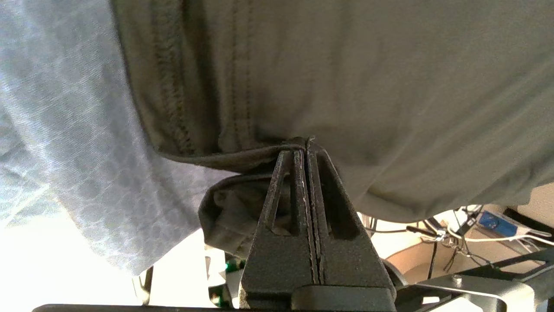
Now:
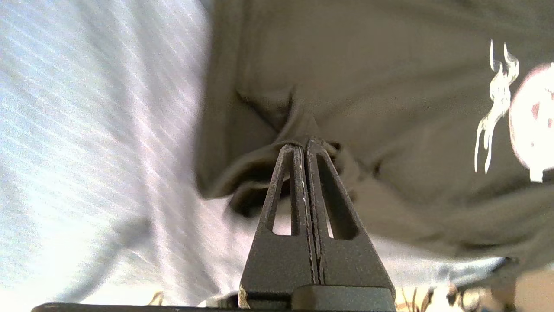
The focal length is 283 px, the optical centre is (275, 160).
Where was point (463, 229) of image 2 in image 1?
[533, 129]
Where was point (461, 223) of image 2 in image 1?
[533, 120]
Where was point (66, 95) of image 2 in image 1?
out of view
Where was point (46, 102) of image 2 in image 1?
out of view
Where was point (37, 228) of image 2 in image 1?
out of view
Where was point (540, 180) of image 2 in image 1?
out of view
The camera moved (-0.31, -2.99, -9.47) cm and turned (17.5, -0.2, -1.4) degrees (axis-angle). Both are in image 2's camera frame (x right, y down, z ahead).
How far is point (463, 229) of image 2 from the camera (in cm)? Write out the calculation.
In image 1: (533, 129)
Lens distortion: small
Without the rotation = (533, 129) rotated by (-17.5, 0.2, 1.4) degrees = (539, 223)
Disparity in x = 539 - 463 = 76 px
Pixels from centre = 539 - 275 = 264 px
Depth = (focal length · move right - pixels from centre · move ahead) / disparity = (283 · (-0.31) - 264 · (-9.47)) / 76 = (-87.73 - (-2500.08)) / 76 = 2412.35 / 76 = 31.7 cm
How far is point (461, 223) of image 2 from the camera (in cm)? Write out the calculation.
In image 1: (533, 120)
Lens distortion: small
Without the rotation = (533, 120) rotated by (-17.5, 0.2, 1.4) degrees = (537, 214)
Disparity in x = 537 - 461 = 76 px
Pixels from centre = 537 - 275 = 262 px
Depth = (focal length · move right - pixels from centre · move ahead) / disparity = (283 · (-0.31) - 262 · (-9.47)) / 76 = (-87.73 - (-2481.14)) / 76 = 2393.41 / 76 = 31.5 cm
